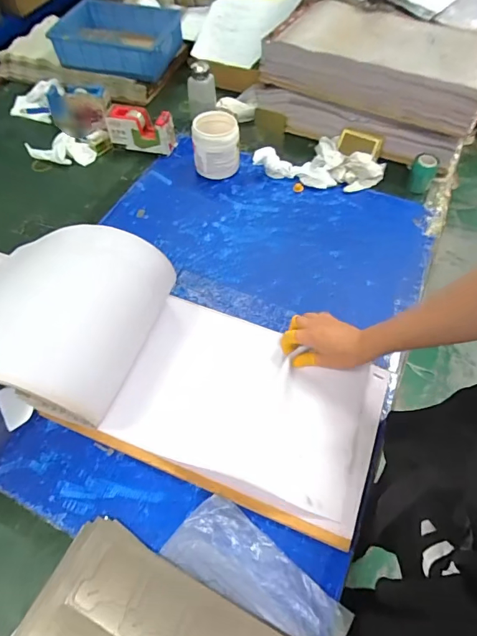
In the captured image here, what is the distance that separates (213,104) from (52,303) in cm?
67.5

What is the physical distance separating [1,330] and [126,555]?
0.33m

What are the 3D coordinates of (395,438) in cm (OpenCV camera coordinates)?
(17.9, 13.7, 47.4)

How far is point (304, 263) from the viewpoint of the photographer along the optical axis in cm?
78.4

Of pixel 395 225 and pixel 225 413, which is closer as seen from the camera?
pixel 225 413

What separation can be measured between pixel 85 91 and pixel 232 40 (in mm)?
414

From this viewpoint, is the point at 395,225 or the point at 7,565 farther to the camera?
the point at 395,225

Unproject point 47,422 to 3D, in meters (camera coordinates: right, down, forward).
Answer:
(-0.277, 0.152, 0.604)

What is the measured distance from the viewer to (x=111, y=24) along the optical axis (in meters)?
1.06

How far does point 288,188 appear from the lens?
894 millimetres

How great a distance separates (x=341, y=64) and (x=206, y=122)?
0.968ft

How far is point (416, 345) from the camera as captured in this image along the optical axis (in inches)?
20.77

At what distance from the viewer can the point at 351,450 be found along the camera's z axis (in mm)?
597

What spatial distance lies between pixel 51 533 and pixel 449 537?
46.4 centimetres

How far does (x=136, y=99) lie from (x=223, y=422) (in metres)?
0.85

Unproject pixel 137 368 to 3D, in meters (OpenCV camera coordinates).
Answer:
(-0.155, 0.077, 0.637)

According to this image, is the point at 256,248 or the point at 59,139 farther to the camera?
the point at 59,139

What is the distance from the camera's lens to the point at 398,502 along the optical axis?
0.42 metres

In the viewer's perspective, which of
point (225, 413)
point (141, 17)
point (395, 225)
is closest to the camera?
point (225, 413)

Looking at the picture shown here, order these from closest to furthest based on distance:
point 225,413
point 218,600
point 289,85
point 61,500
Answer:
point 218,600
point 61,500
point 225,413
point 289,85

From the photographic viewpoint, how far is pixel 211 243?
31.63 inches

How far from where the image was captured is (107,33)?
1.05 metres

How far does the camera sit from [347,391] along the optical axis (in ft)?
2.08
